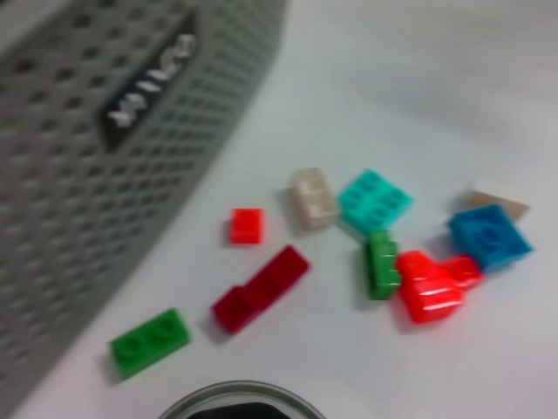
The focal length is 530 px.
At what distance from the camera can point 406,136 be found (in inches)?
12.73

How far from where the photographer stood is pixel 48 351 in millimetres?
206

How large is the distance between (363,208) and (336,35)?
156mm

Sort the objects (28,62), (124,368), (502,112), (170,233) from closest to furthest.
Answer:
(28,62)
(124,368)
(170,233)
(502,112)

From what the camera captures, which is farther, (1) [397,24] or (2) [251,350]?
(1) [397,24]

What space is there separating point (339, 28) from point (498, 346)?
0.24 metres

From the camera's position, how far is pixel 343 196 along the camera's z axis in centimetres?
27.8

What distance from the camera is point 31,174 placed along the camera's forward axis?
15.0 cm

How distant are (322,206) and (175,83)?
0.10 m

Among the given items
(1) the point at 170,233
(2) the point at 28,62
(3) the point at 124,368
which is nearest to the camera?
(2) the point at 28,62

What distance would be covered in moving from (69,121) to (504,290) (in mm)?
219

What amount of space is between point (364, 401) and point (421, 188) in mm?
127

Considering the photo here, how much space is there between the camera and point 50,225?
0.554 ft

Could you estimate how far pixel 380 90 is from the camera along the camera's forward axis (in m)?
0.34

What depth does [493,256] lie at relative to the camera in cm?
26.0

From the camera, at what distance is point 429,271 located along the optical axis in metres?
0.25

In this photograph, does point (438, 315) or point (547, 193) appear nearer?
point (438, 315)

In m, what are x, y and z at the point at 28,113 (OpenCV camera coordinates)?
(-0.063, -0.026, 0.138)

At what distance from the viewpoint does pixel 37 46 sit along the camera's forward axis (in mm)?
129

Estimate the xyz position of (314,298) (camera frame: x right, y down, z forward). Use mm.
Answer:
(20, 41, 258)

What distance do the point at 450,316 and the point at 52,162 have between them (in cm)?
19.2

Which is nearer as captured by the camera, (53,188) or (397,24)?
(53,188)

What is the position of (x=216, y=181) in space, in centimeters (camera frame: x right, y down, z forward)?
(-3.1, -1.8, 29.3)
